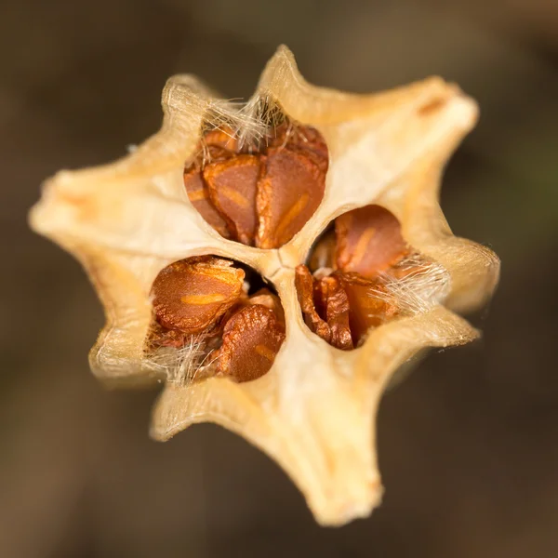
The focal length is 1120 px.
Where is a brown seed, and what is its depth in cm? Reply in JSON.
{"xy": [286, 195], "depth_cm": 5.8}
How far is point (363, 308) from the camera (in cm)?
5.7
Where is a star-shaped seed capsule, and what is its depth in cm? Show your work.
Location: (279, 266)
Endpoints: (190, 76), (365, 515)
Size in pixels = √((365 − 190)² + (515 − 76)²) = 473 px
Physical size ≈ 2.3 cm
Distance = focal length × physical size / size in pixels = 1120 × 2.3 / 473 = 5.4 cm
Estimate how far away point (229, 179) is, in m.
0.058
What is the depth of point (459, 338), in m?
0.057
